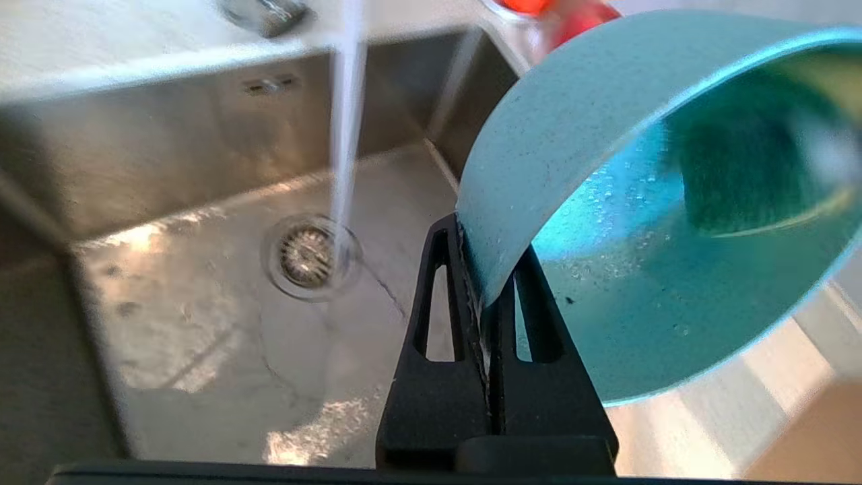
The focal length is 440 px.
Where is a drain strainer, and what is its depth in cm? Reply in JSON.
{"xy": [306, 271], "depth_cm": 53.8}
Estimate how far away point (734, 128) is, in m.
0.137
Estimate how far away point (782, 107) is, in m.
0.121
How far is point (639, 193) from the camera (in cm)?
16.3
